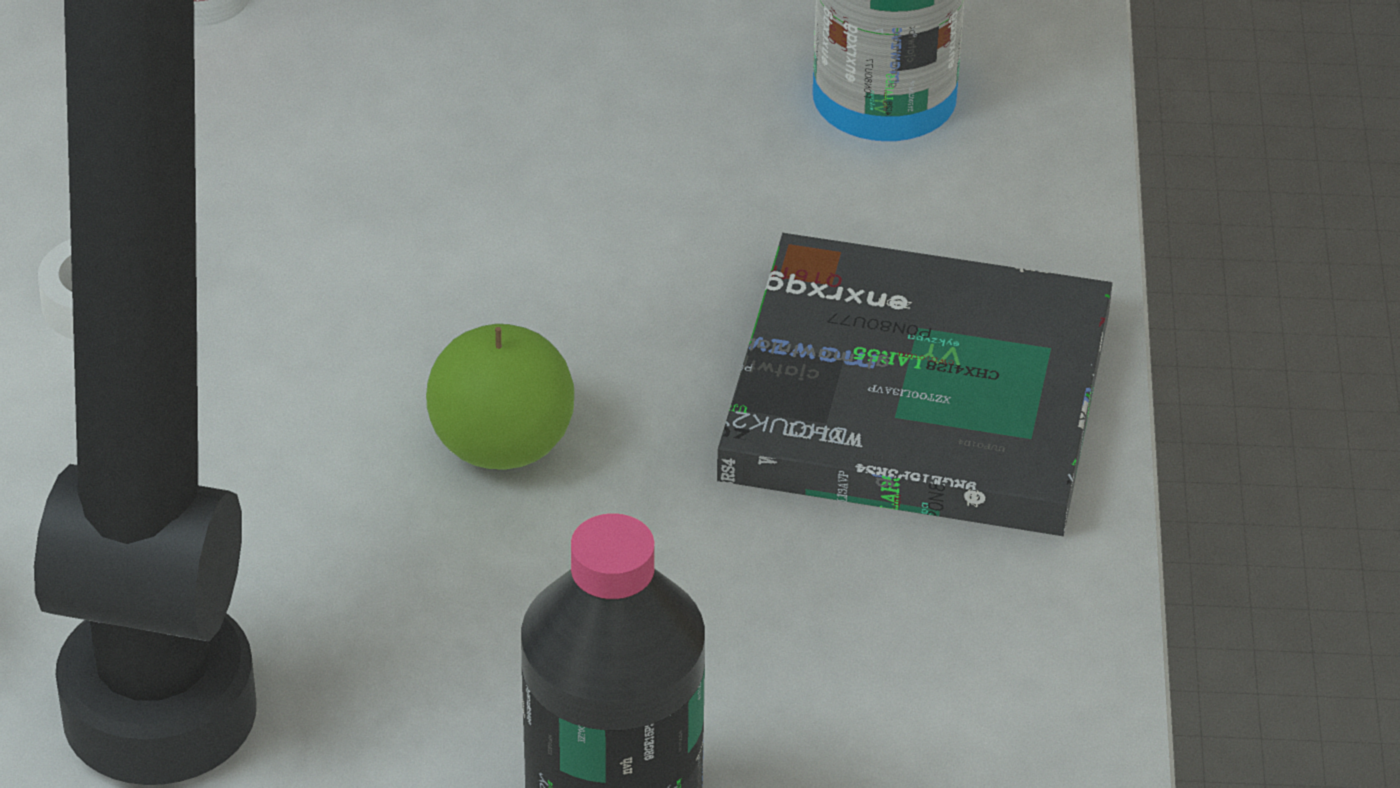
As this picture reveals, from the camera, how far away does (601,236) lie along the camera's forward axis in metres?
1.748

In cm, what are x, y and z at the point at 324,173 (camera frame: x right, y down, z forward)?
(-17.1, -10.1, 177.7)

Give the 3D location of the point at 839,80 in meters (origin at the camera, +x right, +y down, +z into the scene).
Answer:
(0.064, -0.143, 1.784)

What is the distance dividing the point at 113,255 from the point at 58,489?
0.387ft

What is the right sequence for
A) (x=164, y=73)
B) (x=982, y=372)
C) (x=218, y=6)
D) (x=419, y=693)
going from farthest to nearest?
(x=218, y=6) → (x=982, y=372) → (x=419, y=693) → (x=164, y=73)

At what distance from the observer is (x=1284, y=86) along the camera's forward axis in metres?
3.033

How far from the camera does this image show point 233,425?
165.8cm

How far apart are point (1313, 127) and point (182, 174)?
175.2cm

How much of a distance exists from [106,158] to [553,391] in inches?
11.82

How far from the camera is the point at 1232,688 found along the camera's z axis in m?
2.581

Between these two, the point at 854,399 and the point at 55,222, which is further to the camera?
the point at 55,222

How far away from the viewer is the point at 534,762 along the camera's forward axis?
57.21 inches

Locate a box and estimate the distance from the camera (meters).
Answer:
(917,384), 1.652 meters

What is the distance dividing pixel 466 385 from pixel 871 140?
0.934ft

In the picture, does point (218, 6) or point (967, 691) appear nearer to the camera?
point (967, 691)

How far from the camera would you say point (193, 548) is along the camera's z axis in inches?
56.79

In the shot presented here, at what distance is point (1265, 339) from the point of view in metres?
2.825

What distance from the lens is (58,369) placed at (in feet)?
5.518
